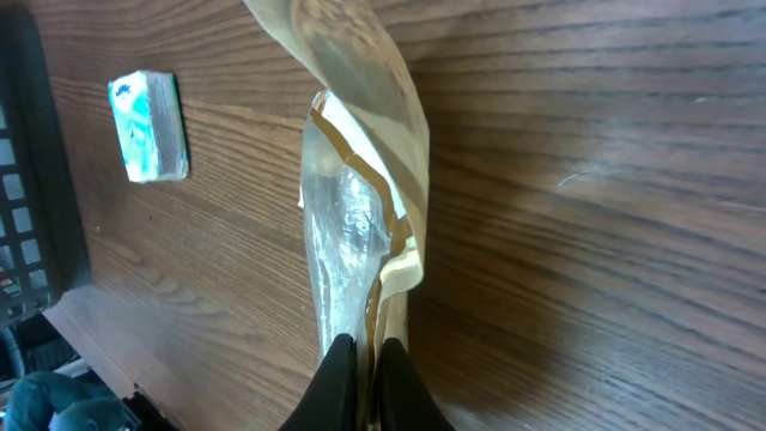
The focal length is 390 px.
Prompt: How long would the teal packet be if I held it up to a ruler?
Response: I make the teal packet about 2.9 in.

Prompt: Give me the depth of the teal packet.
Response: 10.3 in.

